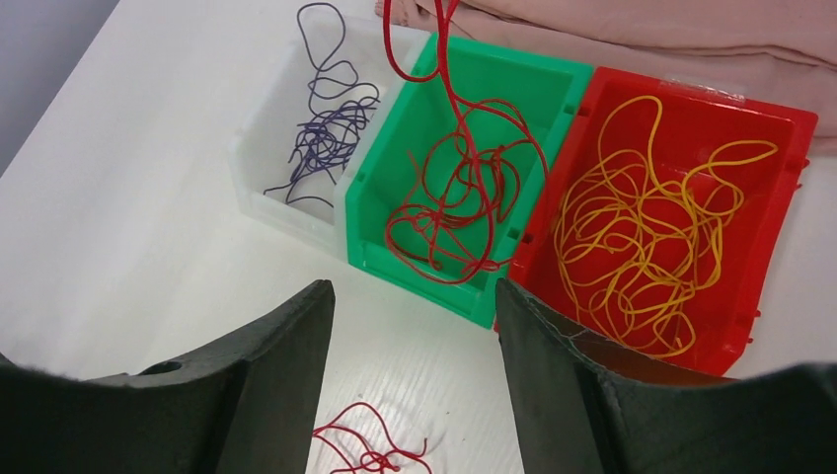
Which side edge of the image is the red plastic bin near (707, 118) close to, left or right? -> right
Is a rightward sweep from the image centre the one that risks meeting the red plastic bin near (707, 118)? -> yes
